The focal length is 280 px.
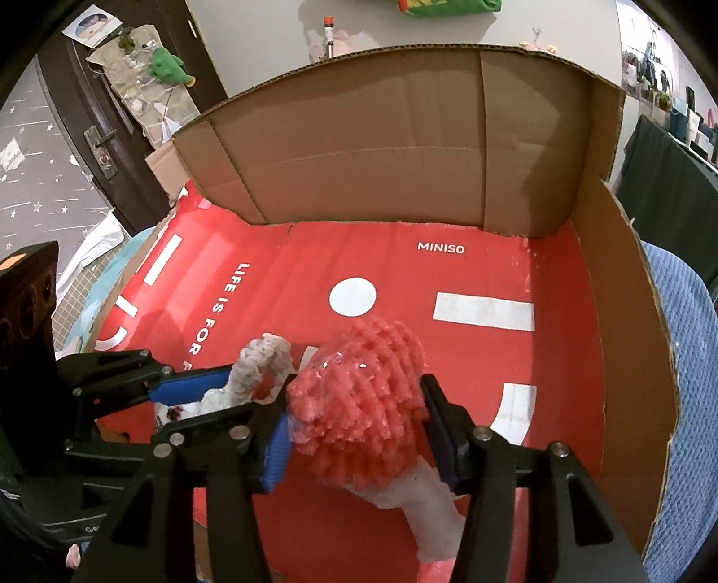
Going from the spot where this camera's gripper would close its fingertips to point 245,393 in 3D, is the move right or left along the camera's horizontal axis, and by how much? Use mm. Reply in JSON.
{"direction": "left", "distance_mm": 60}

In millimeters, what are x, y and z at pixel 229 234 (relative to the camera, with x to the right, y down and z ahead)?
(-135, -80, 256)

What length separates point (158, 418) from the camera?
5.84 inches

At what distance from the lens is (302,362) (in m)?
0.163

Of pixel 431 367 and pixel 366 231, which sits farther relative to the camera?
pixel 366 231

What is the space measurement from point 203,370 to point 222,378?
12 millimetres

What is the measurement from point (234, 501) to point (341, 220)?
22.5cm

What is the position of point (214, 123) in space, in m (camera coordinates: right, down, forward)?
(-0.123, -0.159, 0.168)

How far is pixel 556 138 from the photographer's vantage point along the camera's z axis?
0.107 meters

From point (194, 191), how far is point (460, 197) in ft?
0.847

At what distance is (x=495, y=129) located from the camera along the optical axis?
0.122m

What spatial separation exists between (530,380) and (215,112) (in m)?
0.294

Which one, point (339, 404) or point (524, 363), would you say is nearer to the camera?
point (339, 404)

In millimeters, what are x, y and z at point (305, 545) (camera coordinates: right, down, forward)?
(-28, 121, 102)

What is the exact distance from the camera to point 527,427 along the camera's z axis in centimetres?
11.2

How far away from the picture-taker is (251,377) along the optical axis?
0.129 m

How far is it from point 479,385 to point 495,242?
10.8cm

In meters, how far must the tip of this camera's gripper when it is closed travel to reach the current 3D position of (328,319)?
0.062

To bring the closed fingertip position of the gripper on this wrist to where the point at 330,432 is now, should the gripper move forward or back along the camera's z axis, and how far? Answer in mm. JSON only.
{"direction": "back", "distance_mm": 36}

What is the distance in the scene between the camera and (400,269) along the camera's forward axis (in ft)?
0.622

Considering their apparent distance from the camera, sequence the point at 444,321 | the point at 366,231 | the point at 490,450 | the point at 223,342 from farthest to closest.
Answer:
the point at 366,231, the point at 223,342, the point at 444,321, the point at 490,450

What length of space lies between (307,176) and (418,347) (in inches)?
6.44

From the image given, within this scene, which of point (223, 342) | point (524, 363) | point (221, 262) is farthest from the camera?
point (221, 262)

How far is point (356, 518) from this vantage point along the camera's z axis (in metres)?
0.107

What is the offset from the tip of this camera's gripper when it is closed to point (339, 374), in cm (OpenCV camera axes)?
(-0.9, -1.2, -2.7)

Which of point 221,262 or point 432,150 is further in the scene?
point 221,262

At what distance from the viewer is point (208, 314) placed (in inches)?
8.37
